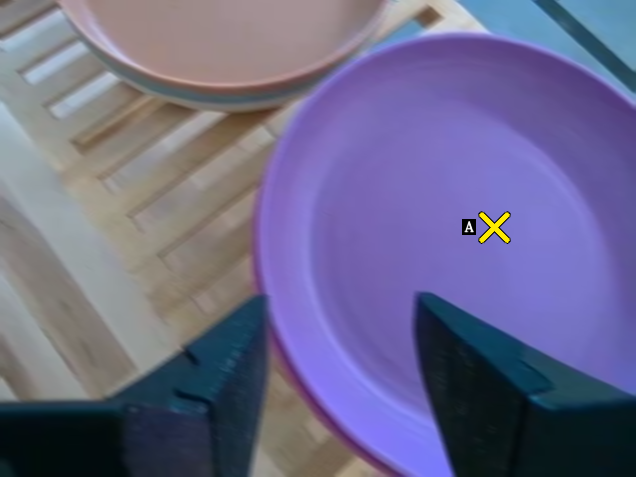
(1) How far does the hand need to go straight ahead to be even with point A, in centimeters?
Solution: The remaining forward travel before the fingers are even with point A is 9.2 centimetres.
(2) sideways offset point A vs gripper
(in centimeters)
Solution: With respect to the gripper tips, the lateral displacement of point A is 7.8 centimetres to the right.
